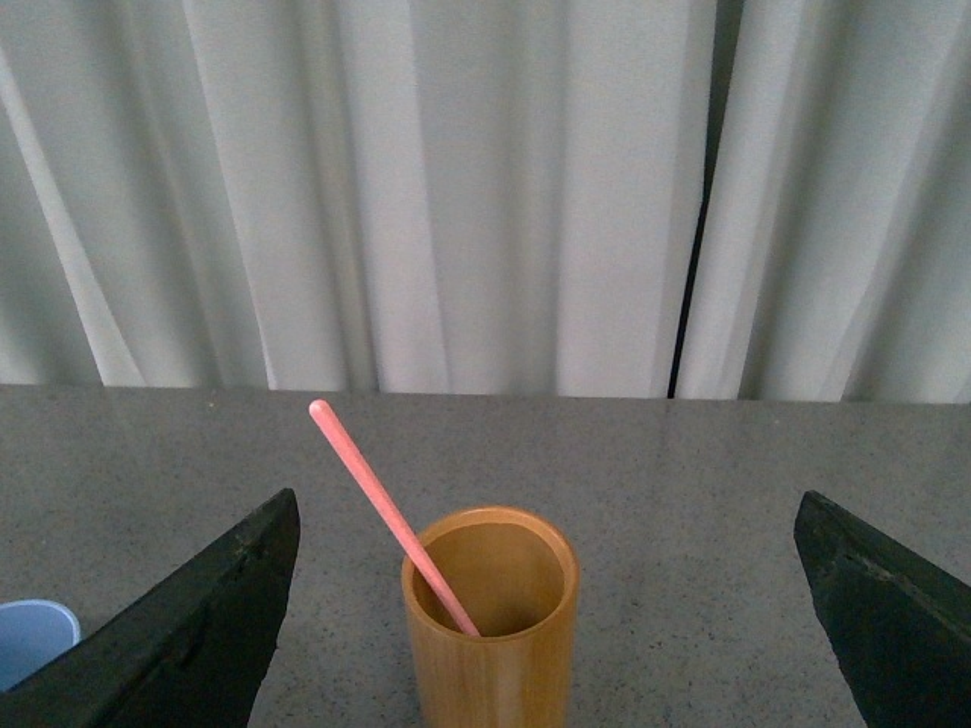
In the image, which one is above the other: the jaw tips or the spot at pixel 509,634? the jaw tips
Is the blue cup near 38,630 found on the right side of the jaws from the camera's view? no
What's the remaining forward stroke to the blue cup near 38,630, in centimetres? 11.5
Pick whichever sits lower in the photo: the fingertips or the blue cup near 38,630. the blue cup near 38,630
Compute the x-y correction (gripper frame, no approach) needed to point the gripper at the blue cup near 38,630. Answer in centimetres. left 22.8, down 18.7
